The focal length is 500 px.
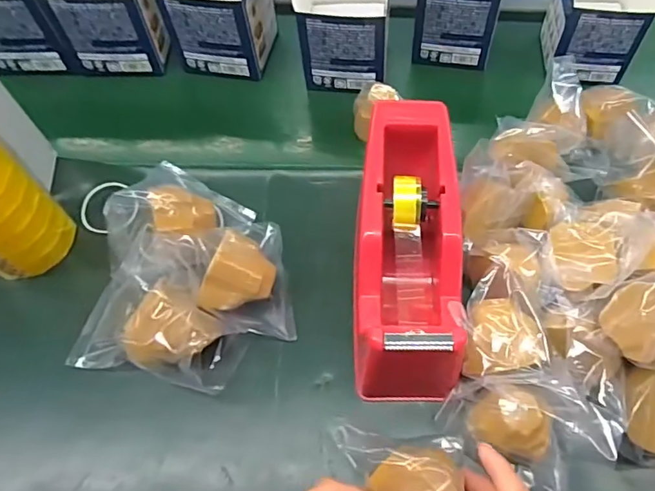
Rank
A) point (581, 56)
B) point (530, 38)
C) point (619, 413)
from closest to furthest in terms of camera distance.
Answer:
point (619, 413), point (581, 56), point (530, 38)

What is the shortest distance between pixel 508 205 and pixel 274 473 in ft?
0.813

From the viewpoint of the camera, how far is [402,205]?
330mm

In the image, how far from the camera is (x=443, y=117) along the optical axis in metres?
0.357

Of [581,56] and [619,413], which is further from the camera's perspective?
[581,56]

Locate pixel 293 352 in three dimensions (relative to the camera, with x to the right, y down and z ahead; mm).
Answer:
(-22, 77, 375)

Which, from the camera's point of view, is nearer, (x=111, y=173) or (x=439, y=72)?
(x=111, y=173)

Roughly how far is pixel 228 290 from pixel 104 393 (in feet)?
0.359

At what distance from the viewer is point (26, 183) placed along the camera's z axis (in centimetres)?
37.0

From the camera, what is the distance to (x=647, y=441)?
29.9 cm

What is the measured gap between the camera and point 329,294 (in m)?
0.402

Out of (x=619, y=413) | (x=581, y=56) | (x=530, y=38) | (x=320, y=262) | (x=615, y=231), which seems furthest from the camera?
(x=530, y=38)

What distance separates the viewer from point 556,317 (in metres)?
0.329

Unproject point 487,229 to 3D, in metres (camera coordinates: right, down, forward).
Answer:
(0.126, -0.013, 0.373)

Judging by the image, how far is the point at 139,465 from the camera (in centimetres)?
34.8

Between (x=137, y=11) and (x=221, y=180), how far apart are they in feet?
0.563

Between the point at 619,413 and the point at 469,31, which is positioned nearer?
the point at 619,413

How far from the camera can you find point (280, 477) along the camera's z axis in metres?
0.339

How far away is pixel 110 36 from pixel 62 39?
4.3cm

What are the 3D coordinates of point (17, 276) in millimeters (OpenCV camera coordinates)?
(-224, 21, 410)

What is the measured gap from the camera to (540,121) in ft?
1.354

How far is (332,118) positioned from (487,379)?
0.321 metres

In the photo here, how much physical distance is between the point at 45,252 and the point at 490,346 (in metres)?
0.332
